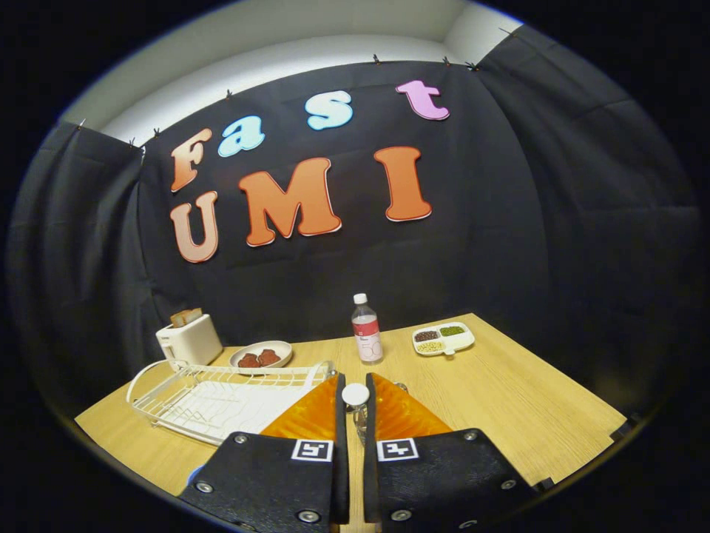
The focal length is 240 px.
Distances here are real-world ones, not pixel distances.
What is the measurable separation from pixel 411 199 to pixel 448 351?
1.738 feet

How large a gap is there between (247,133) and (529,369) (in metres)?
1.217

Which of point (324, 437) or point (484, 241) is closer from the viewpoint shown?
point (324, 437)

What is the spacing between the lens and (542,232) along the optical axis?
70.4cm

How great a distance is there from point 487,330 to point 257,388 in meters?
0.585

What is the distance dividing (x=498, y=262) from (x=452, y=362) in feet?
1.561

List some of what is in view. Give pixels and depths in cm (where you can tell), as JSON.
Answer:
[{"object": "white wire dish rack", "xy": [221, 396]}, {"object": "white divided tray", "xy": [443, 339], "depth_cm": 53.1}, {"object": "pale wooden tabletop", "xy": [524, 414], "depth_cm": 23.0}, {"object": "cream toaster", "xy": [189, 342], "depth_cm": 53.0}]

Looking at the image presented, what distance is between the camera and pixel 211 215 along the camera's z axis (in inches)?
31.03

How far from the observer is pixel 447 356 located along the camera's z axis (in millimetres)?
478

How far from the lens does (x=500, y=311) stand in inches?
29.47

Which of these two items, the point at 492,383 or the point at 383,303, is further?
the point at 383,303

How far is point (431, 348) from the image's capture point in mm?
512

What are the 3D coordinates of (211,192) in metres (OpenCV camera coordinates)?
(-0.549, -0.332, 0.779)

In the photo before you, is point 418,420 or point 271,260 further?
point 271,260

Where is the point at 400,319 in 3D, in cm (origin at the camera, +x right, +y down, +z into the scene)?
(15.2, 20.1, 77.9)

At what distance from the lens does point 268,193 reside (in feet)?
2.504

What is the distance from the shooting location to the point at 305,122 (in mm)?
739

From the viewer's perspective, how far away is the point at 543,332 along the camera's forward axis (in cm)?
73.4
